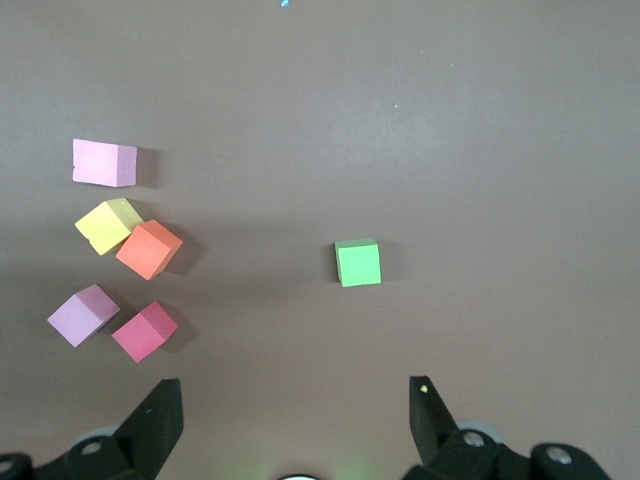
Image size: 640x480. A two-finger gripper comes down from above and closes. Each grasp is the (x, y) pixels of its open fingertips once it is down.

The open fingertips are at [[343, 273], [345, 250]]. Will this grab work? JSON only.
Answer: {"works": false, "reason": "too_narrow"}

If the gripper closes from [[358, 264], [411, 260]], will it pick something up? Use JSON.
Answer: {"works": false, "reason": "finger_hits_object"}

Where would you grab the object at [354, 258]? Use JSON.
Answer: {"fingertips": [[332, 264], [382, 257]]}

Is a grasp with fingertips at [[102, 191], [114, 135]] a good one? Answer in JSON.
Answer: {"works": true}

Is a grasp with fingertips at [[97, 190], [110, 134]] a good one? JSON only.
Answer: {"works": true}

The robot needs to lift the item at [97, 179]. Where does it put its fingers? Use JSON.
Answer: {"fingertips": [[99, 192], [113, 134]]}

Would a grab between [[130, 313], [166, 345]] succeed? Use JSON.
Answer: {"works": true}

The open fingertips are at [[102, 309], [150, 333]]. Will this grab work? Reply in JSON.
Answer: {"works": false, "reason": "finger_hits_object"}

